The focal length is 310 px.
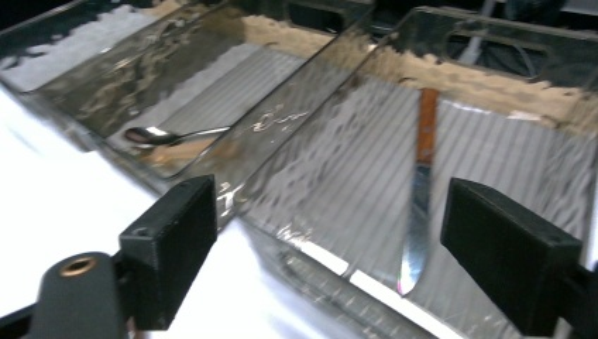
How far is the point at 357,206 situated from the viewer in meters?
0.241

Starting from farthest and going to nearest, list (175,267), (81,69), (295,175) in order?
1. (81,69)
2. (295,175)
3. (175,267)

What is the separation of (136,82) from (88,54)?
0.153 meters

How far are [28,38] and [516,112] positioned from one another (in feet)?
1.748

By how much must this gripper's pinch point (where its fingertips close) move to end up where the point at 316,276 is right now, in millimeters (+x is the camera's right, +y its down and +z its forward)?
(0, 44, 34)

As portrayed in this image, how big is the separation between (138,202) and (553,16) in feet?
3.429

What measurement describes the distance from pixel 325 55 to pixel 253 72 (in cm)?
13.7

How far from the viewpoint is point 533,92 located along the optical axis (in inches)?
10.70

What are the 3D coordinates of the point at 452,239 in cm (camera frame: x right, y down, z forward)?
(4.7, 2.1, 9.4)

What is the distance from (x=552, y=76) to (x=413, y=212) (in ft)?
0.558

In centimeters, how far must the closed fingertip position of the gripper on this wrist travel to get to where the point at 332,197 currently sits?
13.8

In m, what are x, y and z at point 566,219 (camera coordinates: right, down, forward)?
(0.149, 0.028, 0.170)

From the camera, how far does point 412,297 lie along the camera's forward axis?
0.197 m

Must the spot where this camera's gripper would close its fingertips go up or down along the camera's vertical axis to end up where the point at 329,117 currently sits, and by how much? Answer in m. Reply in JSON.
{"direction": "up", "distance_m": 0.045}

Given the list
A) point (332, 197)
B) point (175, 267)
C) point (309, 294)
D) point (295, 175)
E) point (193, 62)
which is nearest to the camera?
point (175, 267)

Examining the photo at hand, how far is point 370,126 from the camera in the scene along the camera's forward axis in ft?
0.967

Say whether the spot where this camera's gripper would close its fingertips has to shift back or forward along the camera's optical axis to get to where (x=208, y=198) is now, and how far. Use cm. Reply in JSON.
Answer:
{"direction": "back", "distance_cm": 2.5}

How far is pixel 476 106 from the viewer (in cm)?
29.9

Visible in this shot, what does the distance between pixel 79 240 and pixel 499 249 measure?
0.954ft

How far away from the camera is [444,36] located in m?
0.285

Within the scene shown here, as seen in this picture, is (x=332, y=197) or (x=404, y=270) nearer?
(x=404, y=270)

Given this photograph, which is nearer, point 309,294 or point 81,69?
point 309,294

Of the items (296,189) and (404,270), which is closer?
(404,270)

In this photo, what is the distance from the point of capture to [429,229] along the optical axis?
0.731 ft

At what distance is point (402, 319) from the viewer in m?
0.123

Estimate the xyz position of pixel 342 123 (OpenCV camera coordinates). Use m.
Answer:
(0.035, -0.038, 0.251)

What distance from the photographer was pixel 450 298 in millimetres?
194
